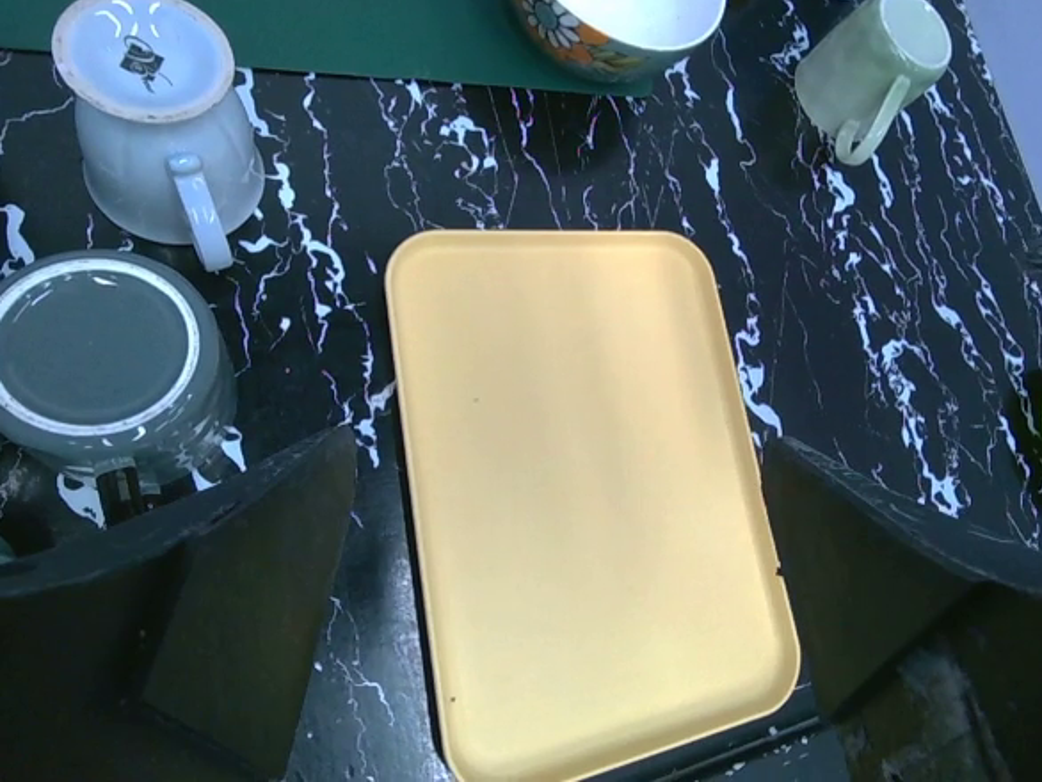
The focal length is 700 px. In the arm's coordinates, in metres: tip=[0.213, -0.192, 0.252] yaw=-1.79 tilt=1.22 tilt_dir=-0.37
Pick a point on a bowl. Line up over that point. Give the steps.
Bowl: at (617, 4)
Going straight down, the gripper lands at: (389, 532)
Offset right in the image: about 0.122 m
Offset up in the image: about 0.369 m
Image right, in the arm's axes = (cos(yaw), sin(yaw)) = (cos(-1.79), sin(-1.79)) = (-0.217, -0.976)
Image up, in the arm's axes = (-sin(yaw), cos(yaw)) = (0.976, -0.217)
Move = offset right * image right + offset up * image up = 0.122 * (-0.217, -0.976) + 0.369 * (0.976, -0.217) = (0.334, -0.199) m
Target = tip + move = (0.213, -0.192) + (0.334, -0.199) = (0.547, -0.391) m
Distance to move = sqrt(0.334^2 + (-0.199)^2) = 0.389 m
Lined up already (within 0.02 m)? 0.389 >= 0.02, so no
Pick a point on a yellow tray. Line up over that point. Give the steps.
Yellow tray: at (610, 626)
Going straight down, the gripper lands at: (389, 532)
Offset right in the image: about 0.126 m
Offset up in the image: about -0.047 m
Image right, in the arm's axes = (cos(yaw), sin(yaw)) = (cos(-1.79), sin(-1.79)) = (-0.217, -0.976)
Image up, in the arm's axes = (-sin(yaw), cos(yaw)) = (0.976, -0.217)
Move = offset right * image right + offset up * image up = 0.126 * (-0.217, -0.976) + (-0.047) * (0.976, -0.217) = (-0.073, -0.113) m
Target = tip + move = (0.213, -0.192) + (-0.073, -0.113) = (0.140, -0.305) m
Distance to move = sqrt((-0.073)^2 + (-0.113)^2) = 0.135 m
Lined up already (within 0.02 m)? 0.135 >= 0.02, so no
